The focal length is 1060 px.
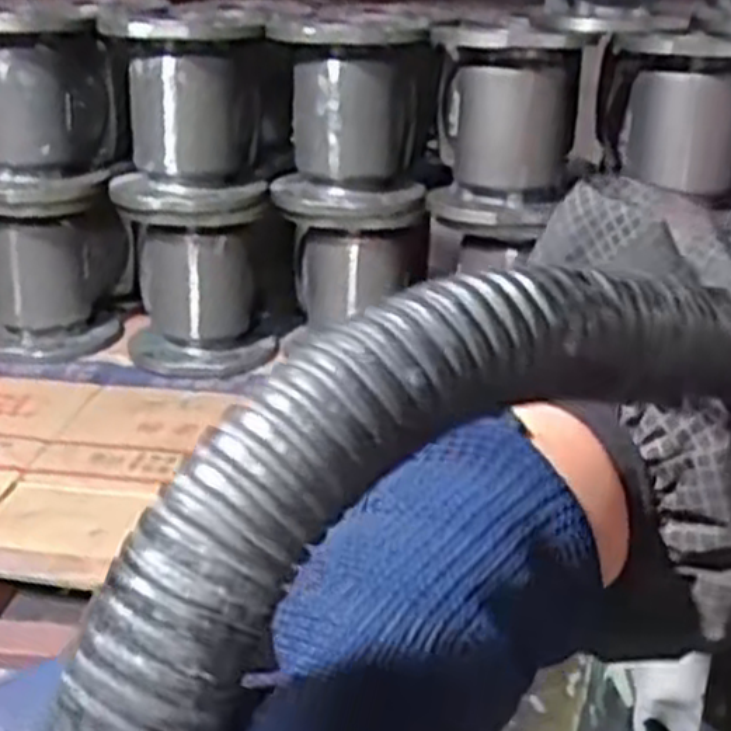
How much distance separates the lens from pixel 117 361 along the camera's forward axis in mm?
1281

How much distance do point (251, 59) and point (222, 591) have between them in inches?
46.16

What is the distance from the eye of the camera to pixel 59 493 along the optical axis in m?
1.008

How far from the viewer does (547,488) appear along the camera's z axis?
7.85 inches

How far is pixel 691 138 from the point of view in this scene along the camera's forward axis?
120.9cm

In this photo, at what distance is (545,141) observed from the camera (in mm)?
1252

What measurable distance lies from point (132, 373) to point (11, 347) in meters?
0.151

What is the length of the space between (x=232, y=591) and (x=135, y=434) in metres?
1.003

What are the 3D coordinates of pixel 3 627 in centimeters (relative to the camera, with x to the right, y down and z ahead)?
(-28.4, 20.6, 83.2)

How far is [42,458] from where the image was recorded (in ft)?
3.479

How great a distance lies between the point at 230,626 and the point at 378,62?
1.066 meters

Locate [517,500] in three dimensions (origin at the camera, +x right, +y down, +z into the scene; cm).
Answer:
(2.8, 2.5, 19.6)

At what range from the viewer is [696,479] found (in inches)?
8.53

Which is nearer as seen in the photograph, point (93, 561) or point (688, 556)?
point (688, 556)

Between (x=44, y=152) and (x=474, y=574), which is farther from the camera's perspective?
(x=44, y=152)

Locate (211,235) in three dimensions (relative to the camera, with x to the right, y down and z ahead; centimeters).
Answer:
(-17.2, -14.6, 118.9)

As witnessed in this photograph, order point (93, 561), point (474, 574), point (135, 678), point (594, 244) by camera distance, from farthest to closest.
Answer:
point (93, 561)
point (594, 244)
point (474, 574)
point (135, 678)

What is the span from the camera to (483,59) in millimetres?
1100

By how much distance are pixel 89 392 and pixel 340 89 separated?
1.421 ft

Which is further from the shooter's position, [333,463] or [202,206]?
[202,206]

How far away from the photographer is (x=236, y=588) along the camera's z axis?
0.424 feet

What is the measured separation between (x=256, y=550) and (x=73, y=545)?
0.850 m

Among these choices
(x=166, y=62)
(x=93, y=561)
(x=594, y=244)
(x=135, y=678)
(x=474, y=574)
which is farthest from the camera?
(x=166, y=62)
